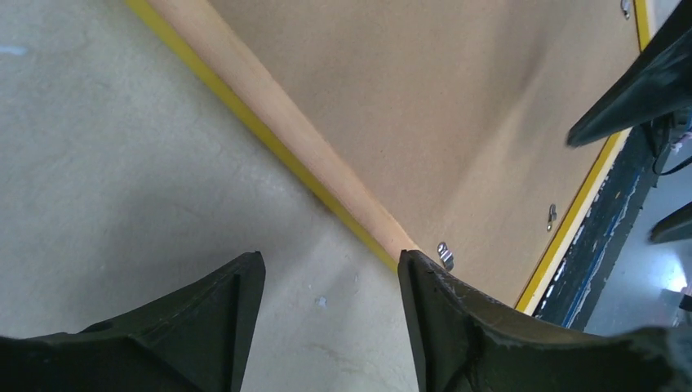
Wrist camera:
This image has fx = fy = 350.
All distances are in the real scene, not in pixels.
dist the point at (28, 63) to the point at (304, 249): 4.6 inches.
viewer distance to the point at (263, 309): 6.3 inches.
depth of the point at (114, 311): 4.9 inches.
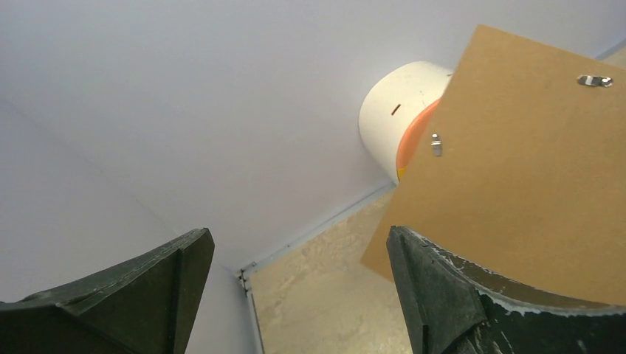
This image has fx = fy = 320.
dist the point at (477, 239) to the point at (435, 196): 2.4 inches.
viewer distance to the point at (435, 196): 13.7 inches.
depth of the point at (443, 78): 21.1 inches.
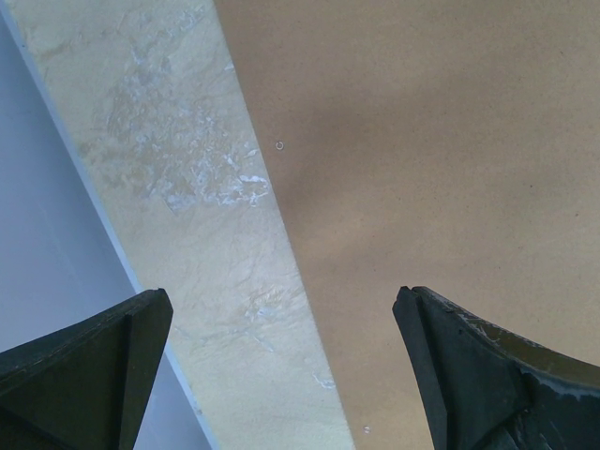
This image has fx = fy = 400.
dist the point at (20, 362) to the point at (296, 383): 8.9 inches.
viewer distance to the point at (280, 341): 10.9 inches.
depth of the point at (328, 114): 9.0 inches.
